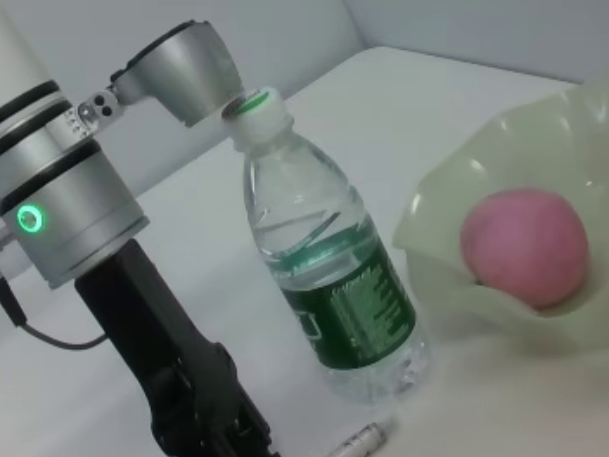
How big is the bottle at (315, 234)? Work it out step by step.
Physical size ≈ 17.9 cm
Endpoints: (245, 94), (395, 394)
Apparent size = √((395 − 245)² + (394 − 94)²) = 335 px
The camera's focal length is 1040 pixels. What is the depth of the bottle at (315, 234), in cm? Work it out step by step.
Depth = focal length × physical size / apparent size = 1040 × 17.9 / 335 = 55.6 cm
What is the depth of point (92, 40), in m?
0.927
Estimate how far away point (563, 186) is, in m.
0.624
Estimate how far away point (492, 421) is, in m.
0.509
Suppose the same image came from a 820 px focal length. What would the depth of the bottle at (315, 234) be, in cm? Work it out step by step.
Depth = focal length × physical size / apparent size = 820 × 17.9 / 335 = 43.8 cm
